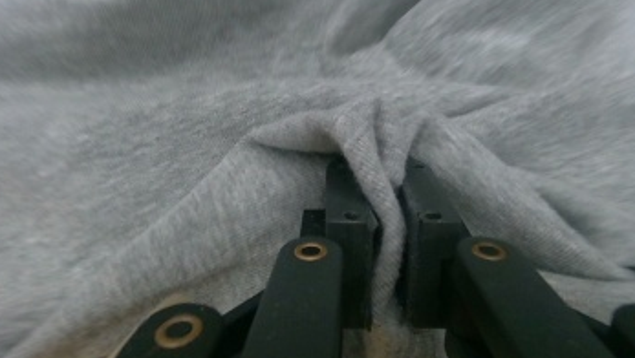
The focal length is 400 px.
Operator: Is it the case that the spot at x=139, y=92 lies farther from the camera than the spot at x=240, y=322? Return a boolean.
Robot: true
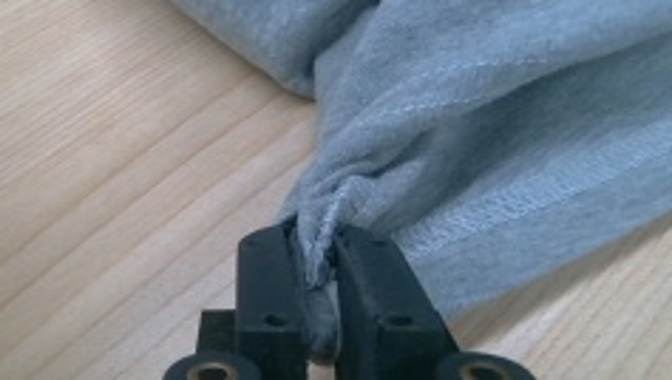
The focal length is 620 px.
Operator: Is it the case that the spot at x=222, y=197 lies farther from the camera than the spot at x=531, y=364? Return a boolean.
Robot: true
